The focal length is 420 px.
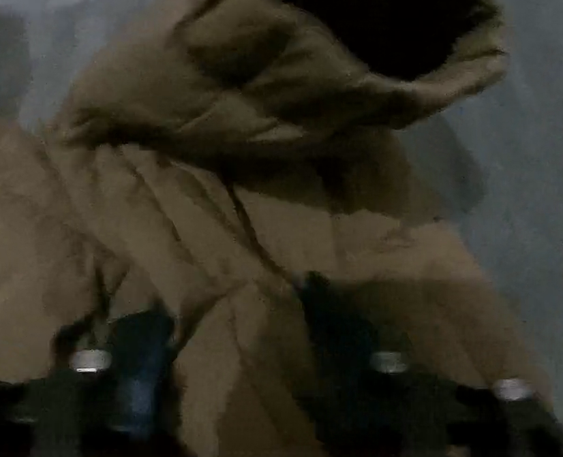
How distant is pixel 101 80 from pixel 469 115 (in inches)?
9.15

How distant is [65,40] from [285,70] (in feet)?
0.477

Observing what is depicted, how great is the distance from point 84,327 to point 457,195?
207 mm

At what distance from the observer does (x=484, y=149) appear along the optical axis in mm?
252

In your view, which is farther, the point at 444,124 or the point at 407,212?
the point at 444,124

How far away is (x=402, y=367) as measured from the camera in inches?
3.11

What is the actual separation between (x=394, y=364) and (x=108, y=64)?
11.4 centimetres

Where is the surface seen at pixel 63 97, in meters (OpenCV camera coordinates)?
(-0.098, -0.058, 0.166)

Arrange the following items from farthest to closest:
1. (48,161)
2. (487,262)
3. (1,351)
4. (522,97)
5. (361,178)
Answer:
(522,97), (487,262), (361,178), (48,161), (1,351)

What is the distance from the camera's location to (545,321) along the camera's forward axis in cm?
23.2

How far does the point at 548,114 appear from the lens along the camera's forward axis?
0.953 feet

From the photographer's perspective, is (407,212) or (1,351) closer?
(1,351)

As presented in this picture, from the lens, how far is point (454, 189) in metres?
0.234

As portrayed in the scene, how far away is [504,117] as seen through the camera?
26.9 cm

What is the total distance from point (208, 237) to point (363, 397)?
7.5cm

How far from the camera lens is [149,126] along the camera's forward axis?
0.399 feet

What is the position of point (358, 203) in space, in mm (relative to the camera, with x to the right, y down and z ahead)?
(30, -9, 162)

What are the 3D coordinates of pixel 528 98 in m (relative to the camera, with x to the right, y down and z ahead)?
(0.203, -0.097, 0.287)

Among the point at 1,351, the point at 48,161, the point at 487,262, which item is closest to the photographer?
the point at 1,351

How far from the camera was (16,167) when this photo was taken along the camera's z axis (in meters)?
0.130

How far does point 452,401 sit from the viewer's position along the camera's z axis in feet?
0.236

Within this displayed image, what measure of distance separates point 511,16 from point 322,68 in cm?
35.3

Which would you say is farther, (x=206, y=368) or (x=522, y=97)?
(x=522, y=97)
